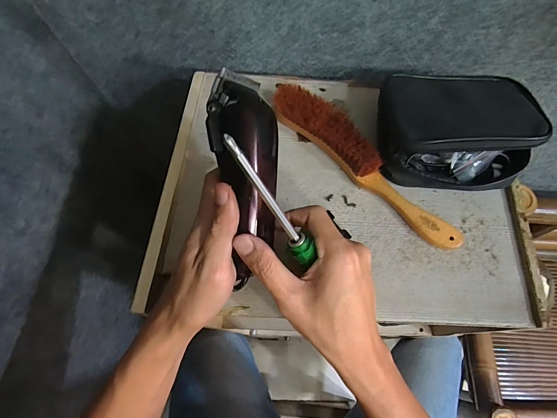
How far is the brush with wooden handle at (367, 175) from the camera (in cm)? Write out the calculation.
Opposite edges: (276, 87), (464, 242)
Physical size ≈ 27.5 cm
Size in pixels = sqrt((464 - 276)^2 + (242 - 87)^2) = 244 px
Focal length ≈ 310 px
Distance from the camera = focal length * physical size / size in pixels = 310 * 27.5 / 244 = 34.9 cm
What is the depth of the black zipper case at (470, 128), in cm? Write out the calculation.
Opposite edges: (376, 131), (552, 134)
Physical size ≈ 19.7 cm
Size in pixels = sqrt((552 - 376)^2 + (134 - 131)^2) = 176 px
Distance from the camera = focal length * physical size / size in pixels = 310 * 19.7 / 176 = 34.7 cm
